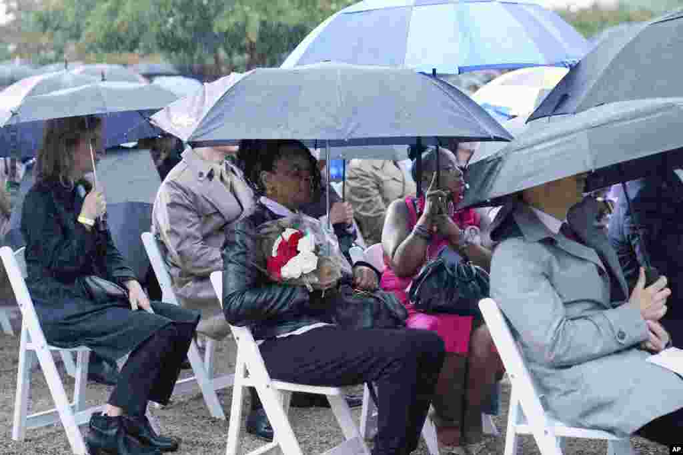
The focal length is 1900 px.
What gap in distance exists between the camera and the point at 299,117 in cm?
698

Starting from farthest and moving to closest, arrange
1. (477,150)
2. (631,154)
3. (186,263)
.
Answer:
(186,263) → (477,150) → (631,154)

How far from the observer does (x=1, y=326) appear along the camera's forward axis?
575 inches

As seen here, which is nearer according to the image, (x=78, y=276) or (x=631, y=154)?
(x=631, y=154)

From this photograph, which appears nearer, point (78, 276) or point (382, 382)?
point (382, 382)

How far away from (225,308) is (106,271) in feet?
7.50

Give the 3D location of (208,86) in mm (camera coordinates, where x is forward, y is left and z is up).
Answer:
(9670, 677, 716)

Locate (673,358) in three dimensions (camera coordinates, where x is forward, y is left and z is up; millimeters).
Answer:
(6497, -1135, -449)

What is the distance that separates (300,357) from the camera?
7311 millimetres

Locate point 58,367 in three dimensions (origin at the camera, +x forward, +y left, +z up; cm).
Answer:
(1228, 183, -91)

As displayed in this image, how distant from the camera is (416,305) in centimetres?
843

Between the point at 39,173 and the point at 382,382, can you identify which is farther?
the point at 39,173

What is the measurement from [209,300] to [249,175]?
2505 mm

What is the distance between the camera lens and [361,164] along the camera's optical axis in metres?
13.6

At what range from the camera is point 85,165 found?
9221 mm

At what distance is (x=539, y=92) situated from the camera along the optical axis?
1594 cm

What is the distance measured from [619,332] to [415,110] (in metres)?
1.27

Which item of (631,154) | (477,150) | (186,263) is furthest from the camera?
(186,263)

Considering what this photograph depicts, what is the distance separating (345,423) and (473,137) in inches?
55.1

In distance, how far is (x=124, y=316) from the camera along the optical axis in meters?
8.80

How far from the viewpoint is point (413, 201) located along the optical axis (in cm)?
890

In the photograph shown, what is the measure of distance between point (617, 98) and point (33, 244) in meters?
3.00

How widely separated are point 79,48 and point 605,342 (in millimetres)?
46735
